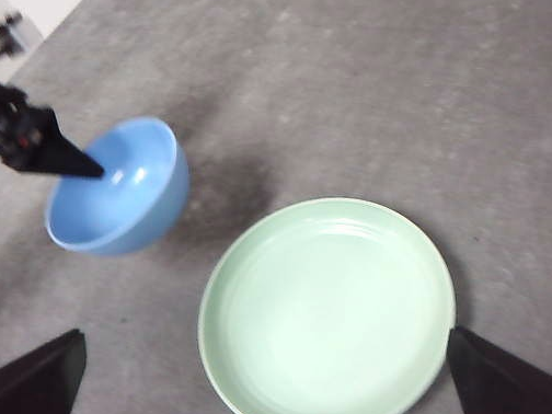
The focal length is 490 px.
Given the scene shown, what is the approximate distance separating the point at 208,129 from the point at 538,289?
1.222 ft

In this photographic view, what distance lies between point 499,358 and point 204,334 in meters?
0.32

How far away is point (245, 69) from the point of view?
613 mm

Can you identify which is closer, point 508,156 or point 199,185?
point 508,156

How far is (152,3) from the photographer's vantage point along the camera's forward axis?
78.2cm

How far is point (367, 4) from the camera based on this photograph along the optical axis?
0.61 m

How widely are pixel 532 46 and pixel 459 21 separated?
0.278ft

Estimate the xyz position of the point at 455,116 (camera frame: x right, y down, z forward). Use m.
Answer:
(0.167, -0.084, 0.471)

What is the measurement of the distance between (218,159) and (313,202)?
0.15 m

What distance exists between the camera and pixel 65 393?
10.9cm

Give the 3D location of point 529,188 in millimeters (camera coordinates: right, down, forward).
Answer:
(205, -14, 407)

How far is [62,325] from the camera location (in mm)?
480

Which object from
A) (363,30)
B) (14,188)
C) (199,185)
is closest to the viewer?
(199,185)

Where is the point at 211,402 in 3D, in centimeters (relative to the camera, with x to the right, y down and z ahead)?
(-5.1, 15.7, 38.9)

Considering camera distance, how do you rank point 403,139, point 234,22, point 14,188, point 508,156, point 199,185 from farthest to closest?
point 234,22, point 14,188, point 199,185, point 403,139, point 508,156

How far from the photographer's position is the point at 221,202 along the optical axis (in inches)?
19.88

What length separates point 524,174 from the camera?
1.364 feet

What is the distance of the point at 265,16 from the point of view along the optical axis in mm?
662

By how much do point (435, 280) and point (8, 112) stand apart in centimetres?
35.9

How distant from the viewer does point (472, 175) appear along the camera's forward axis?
1.413 ft

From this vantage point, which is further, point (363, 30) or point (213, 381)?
point (363, 30)

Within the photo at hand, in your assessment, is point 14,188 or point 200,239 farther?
point 14,188

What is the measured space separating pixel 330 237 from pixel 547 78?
24.7 cm
